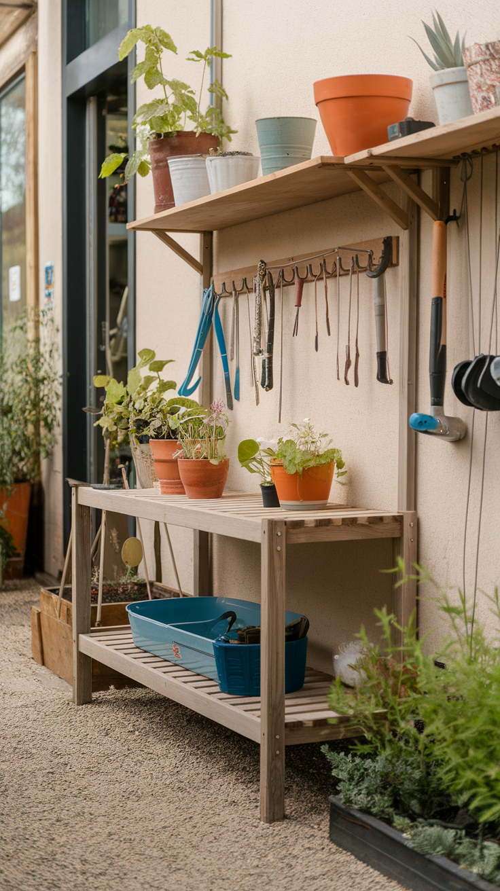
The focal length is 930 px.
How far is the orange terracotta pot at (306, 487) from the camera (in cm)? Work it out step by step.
Edge pixels: (270, 474), (333, 474)
Actual size parallel to the image plane ≈ 16.6 cm
Size in pixels = 333 − 270 = 63 px
Distance = focal length × actual size / size in pixels = 930 × 16.6 / 63 = 245.0 cm
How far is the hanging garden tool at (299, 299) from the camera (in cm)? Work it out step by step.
Edge pixels: (296, 264), (293, 336)
Actual size parallel to the image plane ≈ 21.8 cm
Size in pixels = √((296 − 293)² + (336 − 264)²) = 72 px
Distance = focal length × actual size / size in pixels = 930 × 21.8 / 72 = 281.6 cm
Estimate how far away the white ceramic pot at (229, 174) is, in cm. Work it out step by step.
Edge pixels: (205, 165), (259, 165)
Actual size parallel to the image plane ≈ 16.3 cm
Size in pixels = 259 − 205 = 54 px
Distance = focal length × actual size / size in pixels = 930 × 16.3 / 54 = 280.7 cm
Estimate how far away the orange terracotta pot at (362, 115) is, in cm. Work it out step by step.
Edge pixels: (314, 97), (411, 97)
Actual size parallel to the image plane ≈ 23.8 cm
Size in pixels = 411 − 314 = 97 px
Distance = focal length × actual size / size in pixels = 930 × 23.8 / 97 = 228.2 cm
